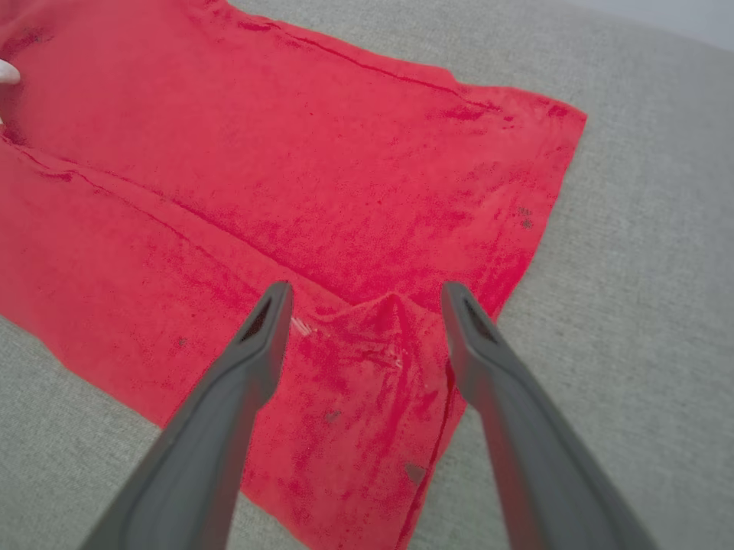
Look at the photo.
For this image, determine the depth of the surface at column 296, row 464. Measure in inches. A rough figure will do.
6 inches.
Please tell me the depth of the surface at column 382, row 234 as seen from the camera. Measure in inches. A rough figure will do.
About 7 inches.
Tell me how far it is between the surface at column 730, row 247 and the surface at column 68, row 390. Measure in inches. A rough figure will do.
They're about 13 inches apart.
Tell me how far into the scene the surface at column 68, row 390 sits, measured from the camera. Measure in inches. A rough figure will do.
Around 7 inches.
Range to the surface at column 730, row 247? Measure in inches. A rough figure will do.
It's about 7 inches away.
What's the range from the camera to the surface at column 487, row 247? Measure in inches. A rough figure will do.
7 inches, roughly.
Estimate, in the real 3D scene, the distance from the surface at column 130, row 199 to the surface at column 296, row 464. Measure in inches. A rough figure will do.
Around 6 inches.
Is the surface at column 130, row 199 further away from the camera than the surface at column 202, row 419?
yes
